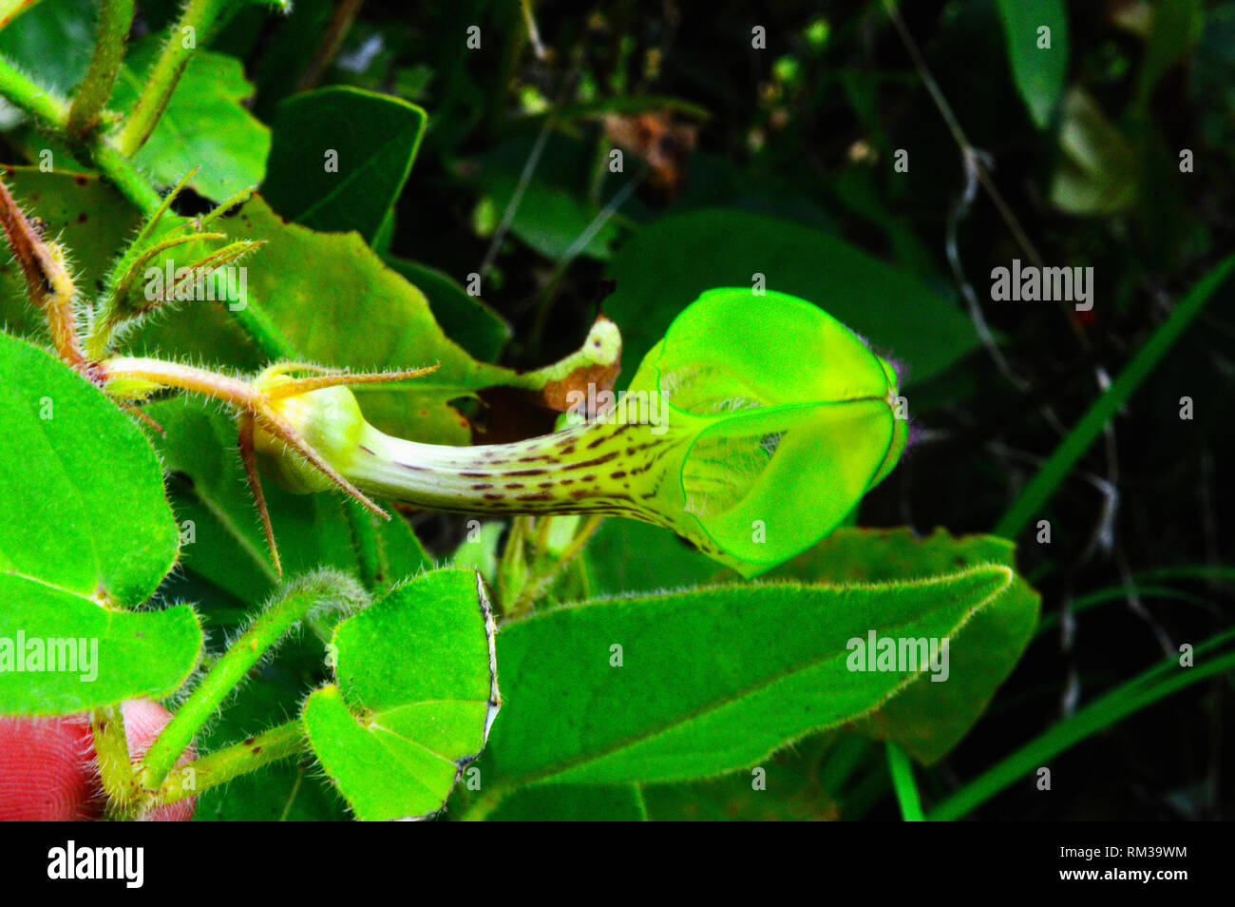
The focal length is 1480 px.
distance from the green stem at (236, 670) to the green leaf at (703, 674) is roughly 3.0 centimeters
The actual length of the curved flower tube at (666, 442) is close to 4.1 centimeters.
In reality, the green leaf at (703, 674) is 1.2 centimeters wide.
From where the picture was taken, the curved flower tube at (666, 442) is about 9.6 centimeters away.
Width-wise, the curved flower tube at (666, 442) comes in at 1.4 centimeters.
